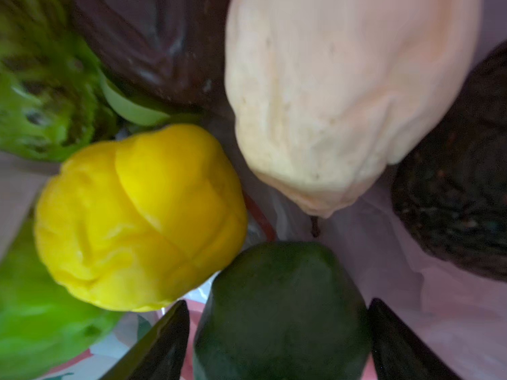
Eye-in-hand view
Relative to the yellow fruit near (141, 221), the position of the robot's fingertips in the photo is lower.
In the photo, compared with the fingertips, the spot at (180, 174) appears higher.
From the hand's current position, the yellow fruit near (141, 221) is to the left.
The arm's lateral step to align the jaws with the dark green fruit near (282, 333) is 0.3 centimeters right.
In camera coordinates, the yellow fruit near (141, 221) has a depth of 6.9 centimeters.
